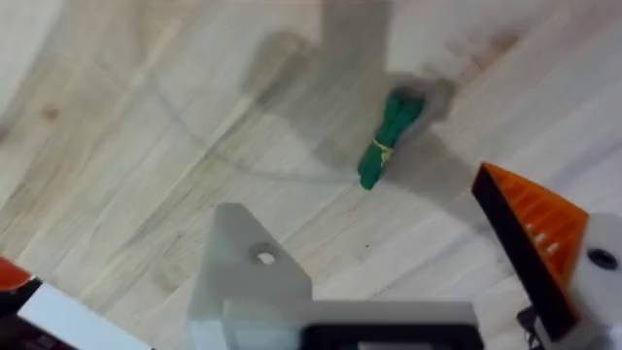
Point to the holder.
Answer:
[254,282]

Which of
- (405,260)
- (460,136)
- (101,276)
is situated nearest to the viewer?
(460,136)

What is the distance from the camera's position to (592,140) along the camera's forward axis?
0.354 m

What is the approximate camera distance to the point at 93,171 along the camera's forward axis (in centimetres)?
40.7

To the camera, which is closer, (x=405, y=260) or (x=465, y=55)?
(x=465, y=55)

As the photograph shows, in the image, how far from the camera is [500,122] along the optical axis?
35.4 centimetres

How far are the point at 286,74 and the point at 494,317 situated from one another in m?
0.384

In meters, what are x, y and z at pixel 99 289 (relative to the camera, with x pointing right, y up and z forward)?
(-0.279, -0.148, 0.472)

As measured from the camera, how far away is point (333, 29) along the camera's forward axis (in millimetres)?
332

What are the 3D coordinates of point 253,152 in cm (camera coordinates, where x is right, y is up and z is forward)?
(-6.0, 2.9, 38.4)

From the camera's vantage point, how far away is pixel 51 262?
0.462 metres

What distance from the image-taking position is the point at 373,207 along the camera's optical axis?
0.398 meters

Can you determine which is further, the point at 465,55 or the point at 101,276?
the point at 101,276

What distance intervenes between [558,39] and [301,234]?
31.9 cm

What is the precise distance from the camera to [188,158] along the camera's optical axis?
393 millimetres

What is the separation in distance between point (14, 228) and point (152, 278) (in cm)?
18.2

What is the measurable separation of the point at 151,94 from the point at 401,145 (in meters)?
0.266

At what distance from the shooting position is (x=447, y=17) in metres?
0.321
